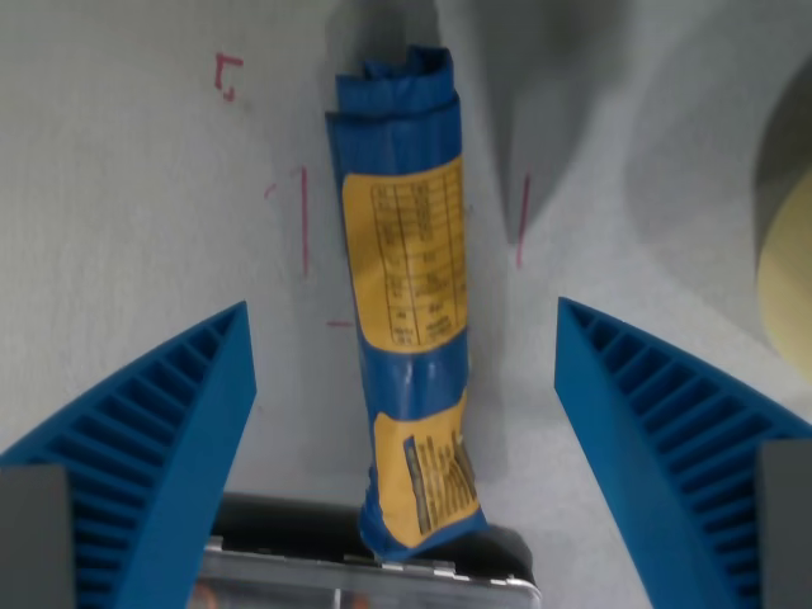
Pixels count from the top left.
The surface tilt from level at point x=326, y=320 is 0°.
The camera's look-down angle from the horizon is 66°.
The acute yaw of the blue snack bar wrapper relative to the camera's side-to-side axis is 84°.
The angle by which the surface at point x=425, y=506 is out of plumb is 81°.
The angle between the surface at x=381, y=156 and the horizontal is 26°.
